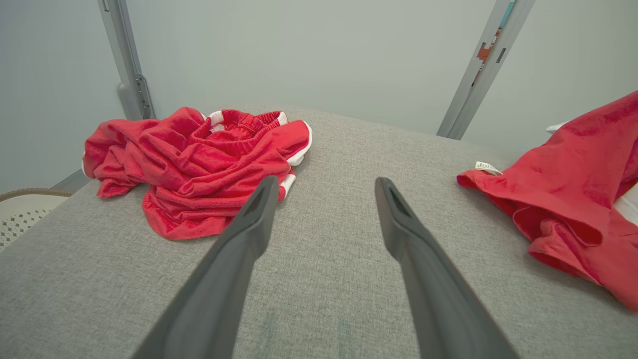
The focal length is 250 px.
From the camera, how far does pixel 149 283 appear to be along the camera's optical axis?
164mm

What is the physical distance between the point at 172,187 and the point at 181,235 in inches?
1.56

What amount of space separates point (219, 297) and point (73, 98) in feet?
2.556

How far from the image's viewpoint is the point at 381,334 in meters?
0.156

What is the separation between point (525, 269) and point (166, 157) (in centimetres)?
31.9

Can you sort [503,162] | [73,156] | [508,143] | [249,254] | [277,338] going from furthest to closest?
[508,143]
[73,156]
[503,162]
[277,338]
[249,254]

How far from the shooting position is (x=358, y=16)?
58.9 cm

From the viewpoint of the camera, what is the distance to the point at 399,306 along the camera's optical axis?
0.171 meters

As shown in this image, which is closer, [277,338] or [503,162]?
[277,338]

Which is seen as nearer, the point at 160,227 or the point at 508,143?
the point at 160,227

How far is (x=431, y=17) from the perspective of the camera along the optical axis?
563mm

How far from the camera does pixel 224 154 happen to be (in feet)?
0.731

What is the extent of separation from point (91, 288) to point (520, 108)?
0.880 metres

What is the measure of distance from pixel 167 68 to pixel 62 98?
297 mm

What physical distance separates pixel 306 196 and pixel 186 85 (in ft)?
2.421

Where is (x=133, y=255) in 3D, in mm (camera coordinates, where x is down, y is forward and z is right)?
(63, 178, -139)

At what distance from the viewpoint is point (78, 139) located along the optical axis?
0.590 metres

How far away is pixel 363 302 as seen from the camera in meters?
0.170

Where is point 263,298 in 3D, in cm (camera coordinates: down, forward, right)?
(8.7, 16.5, -3.8)

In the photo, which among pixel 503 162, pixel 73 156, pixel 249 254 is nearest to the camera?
pixel 249 254

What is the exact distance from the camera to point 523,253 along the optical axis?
0.218 metres

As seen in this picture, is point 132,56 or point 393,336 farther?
point 132,56

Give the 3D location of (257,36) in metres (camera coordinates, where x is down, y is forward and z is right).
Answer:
(-0.369, 0.656, -0.168)
